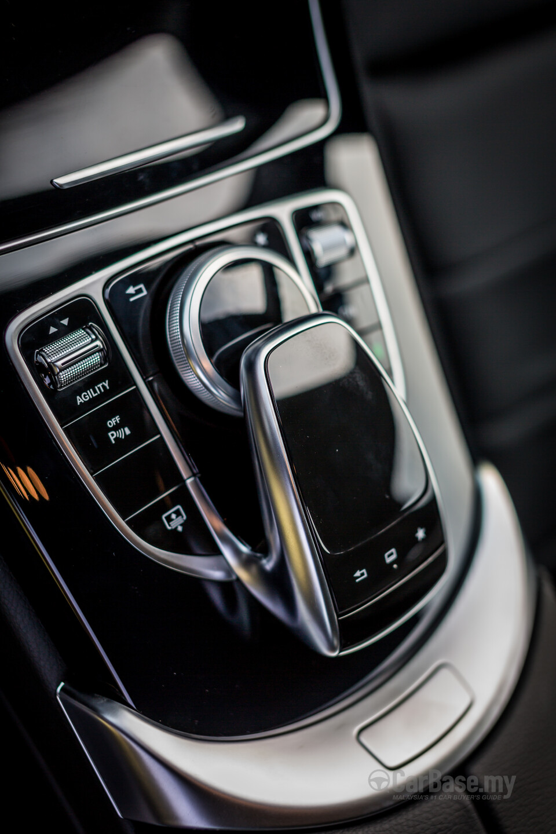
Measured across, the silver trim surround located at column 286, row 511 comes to 0.07 m.
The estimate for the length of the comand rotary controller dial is 0.05 m.
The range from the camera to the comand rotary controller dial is 0.32 m.
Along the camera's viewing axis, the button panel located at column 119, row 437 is 0.31 m out.
